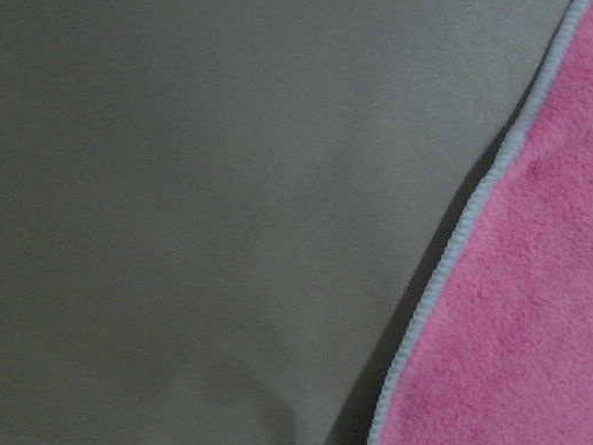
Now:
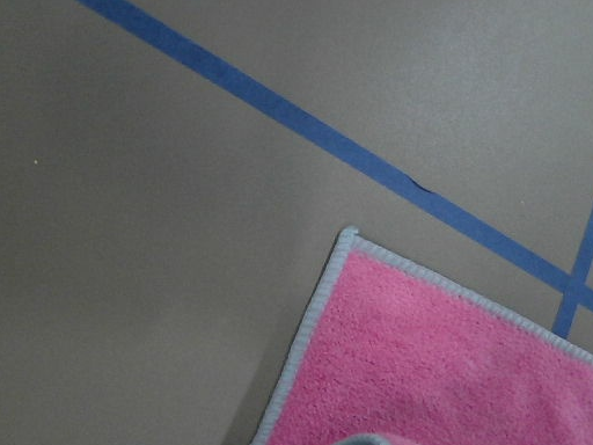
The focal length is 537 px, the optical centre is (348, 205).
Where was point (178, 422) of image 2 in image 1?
[366, 237]
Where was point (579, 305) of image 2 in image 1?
out of view
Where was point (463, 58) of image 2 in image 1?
out of view
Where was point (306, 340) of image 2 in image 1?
[498, 167]
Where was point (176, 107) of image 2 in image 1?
out of view
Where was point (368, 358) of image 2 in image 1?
[560, 198]
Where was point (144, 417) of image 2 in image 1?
[331, 225]
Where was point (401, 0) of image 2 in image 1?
out of view
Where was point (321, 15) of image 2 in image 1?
out of view
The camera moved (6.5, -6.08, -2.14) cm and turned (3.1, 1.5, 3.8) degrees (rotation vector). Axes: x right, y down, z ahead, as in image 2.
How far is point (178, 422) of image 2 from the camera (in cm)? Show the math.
Same point in image 1: (366, 237)
Lens distortion: small
With the camera's turn undone = (366, 237) rotated by (-3.1, -1.5, -3.8) degrees = (355, 265)
Disparity in x = 355 - 178 = 177 px
Pixels from centre = 355 - 348 = 7 px
Depth = (focal length * move right - pixels from centre * move ahead) / disparity = (537 * 6.5 - 7 * (-2.14)) / 177 = (3490.5 - (-14.98)) / 177 = 3505.48 / 177 = 19.8 cm
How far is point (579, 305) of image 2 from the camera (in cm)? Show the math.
Same point in image 1: out of view, so can't triangulate
Estimated depth ≈ 26.8 cm
